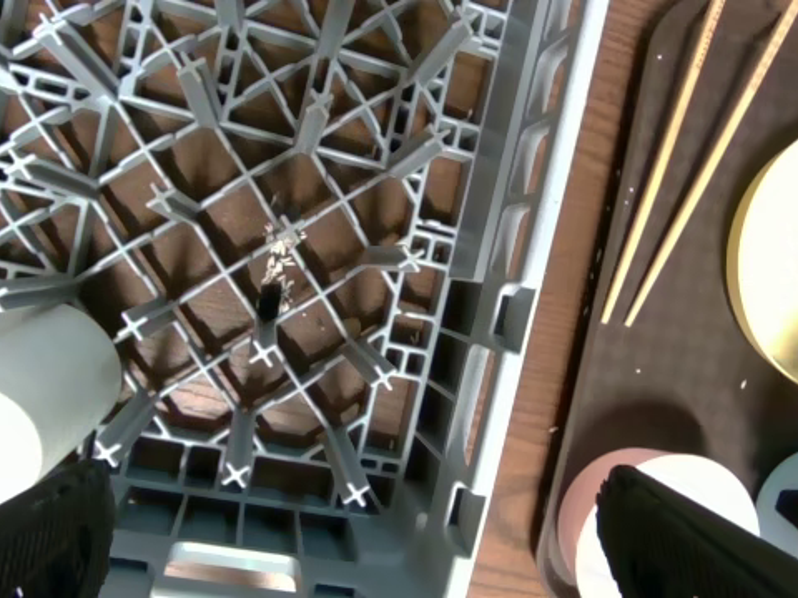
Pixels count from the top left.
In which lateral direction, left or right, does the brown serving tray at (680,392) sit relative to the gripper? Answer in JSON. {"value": "right"}
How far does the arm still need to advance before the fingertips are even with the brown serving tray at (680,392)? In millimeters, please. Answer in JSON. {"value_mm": 228}
